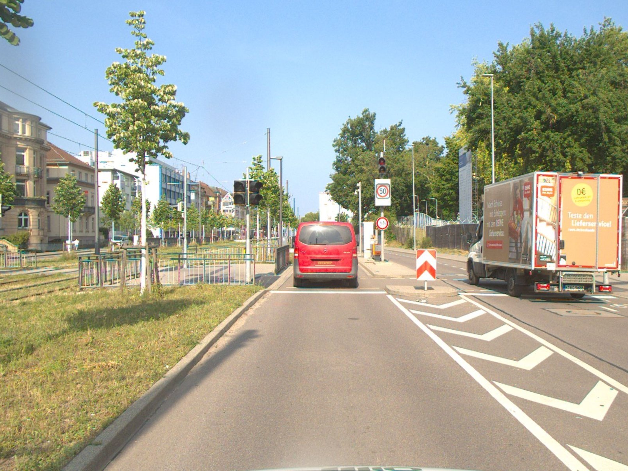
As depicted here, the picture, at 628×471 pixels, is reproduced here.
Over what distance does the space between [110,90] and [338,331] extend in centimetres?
812

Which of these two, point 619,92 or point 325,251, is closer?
point 325,251

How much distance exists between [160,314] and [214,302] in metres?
1.74

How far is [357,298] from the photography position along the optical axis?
1545 cm

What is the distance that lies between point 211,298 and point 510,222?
7982 millimetres

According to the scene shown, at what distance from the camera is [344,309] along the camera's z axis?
1296 cm

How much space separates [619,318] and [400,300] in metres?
4.84

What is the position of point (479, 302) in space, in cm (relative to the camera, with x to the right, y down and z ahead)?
(385, 148, 1465)

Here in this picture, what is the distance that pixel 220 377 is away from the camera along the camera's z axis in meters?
6.76

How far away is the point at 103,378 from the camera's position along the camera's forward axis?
6350 millimetres

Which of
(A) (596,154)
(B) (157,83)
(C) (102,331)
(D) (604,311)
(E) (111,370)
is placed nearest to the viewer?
(E) (111,370)

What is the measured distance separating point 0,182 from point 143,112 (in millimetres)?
24850

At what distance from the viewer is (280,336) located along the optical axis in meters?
9.64

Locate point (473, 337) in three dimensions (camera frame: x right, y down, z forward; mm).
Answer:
(2404, 1468, 9503)

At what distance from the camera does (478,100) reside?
155 feet

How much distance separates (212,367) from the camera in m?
7.25

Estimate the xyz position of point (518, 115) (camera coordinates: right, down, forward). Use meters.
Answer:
(14.29, -7.95, 43.66)

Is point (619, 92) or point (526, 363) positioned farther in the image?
point (619, 92)

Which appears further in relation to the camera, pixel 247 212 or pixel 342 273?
pixel 247 212

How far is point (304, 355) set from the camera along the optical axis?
8083 mm

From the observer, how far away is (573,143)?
1692 inches

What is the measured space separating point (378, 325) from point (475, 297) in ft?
18.8

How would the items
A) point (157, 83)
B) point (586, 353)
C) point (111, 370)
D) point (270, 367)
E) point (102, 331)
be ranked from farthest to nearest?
point (157, 83) → point (102, 331) → point (586, 353) → point (270, 367) → point (111, 370)
